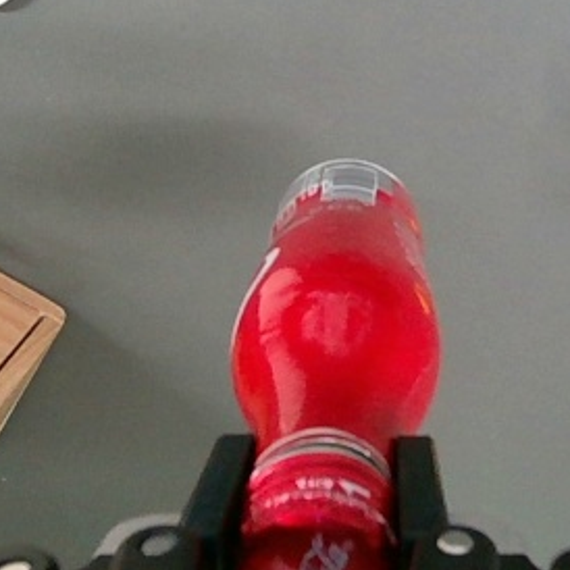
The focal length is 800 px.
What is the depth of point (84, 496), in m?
0.690
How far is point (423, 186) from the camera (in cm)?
56.1
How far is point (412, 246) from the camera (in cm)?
23.4
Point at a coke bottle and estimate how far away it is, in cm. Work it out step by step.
Position in the image: (335, 342)
Edge pixels: (240, 400), (429, 400)
Size in the image = 429 − 240 = 189 px
Actual size ≈ 4.1 cm
Distance from the camera = focal length × actual size / size in the image = 800 × 4.1 / 189 = 17.4 cm
